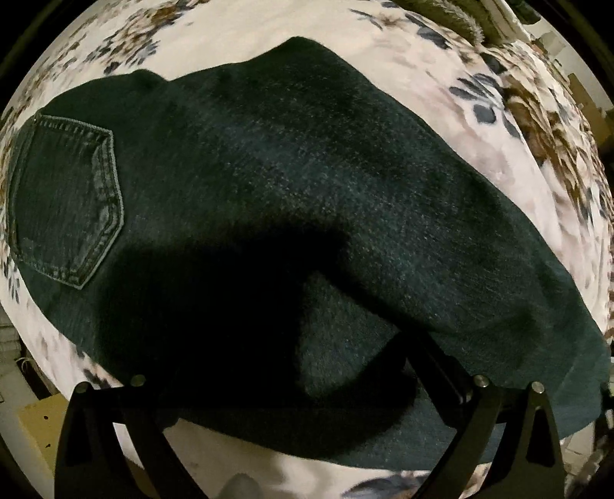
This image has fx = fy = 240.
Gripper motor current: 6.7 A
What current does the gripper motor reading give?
The gripper motor current is 6.7 A.

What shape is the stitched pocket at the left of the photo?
The pocket is a five-sided shape with a pointed end.

In three-dimensional space, how far apart are the pants at (292,200) and the spot at (359,308) in centimeters? Leave out the unit.
5.7

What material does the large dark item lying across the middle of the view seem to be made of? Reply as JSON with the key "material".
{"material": "denim"}

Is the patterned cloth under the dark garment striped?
No, it's floral.

